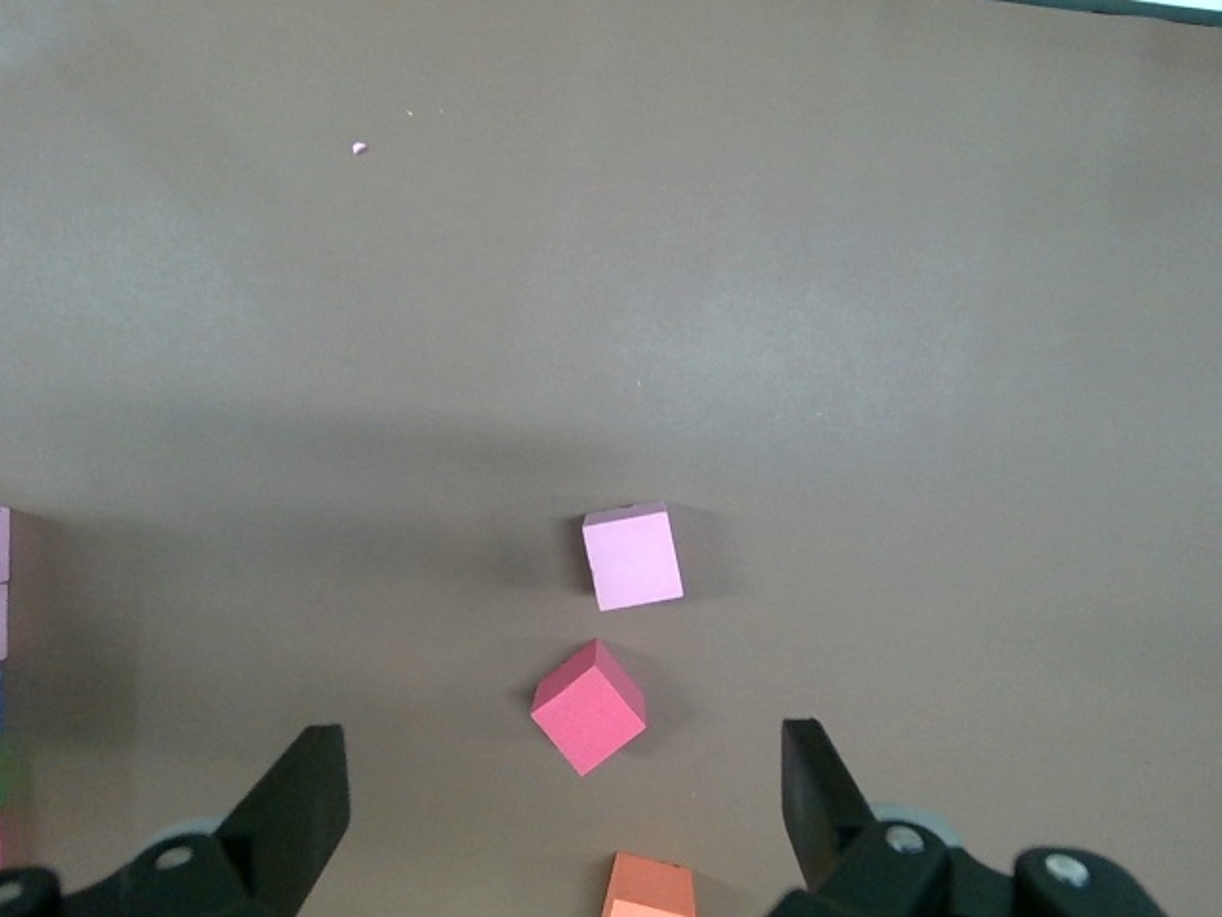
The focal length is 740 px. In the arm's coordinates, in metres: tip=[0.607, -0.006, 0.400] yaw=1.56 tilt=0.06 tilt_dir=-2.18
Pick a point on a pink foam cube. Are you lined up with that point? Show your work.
Pink foam cube: at (631, 543)
Spot straight below the gripper: (621, 495)
Offset right in the image ≈ 0.009 m
Offset up in the image ≈ -0.026 m
Image right, in the arm's axes = (cos(yaw), sin(yaw)) = (cos(1.56), sin(1.56)) = (0.011, 1.000)
Image up, in the arm's axes = (-sin(yaw), cos(yaw)) = (-1.000, 0.011)
Move = offset right × image right + offset up × image up = 0.009 × (0.011, 1.000) + (-0.026) × (-1.000, 0.011) = (0.026, 0.009) m
Goal = tip + move = (0.607, -0.006) + (0.026, 0.009) = (0.633, 0.003) m
Distance to move = √(0.026² + 0.009²) = 0.028 m
Lined up (within 0.02 m)? 0.028 ≥ 0.02, so no
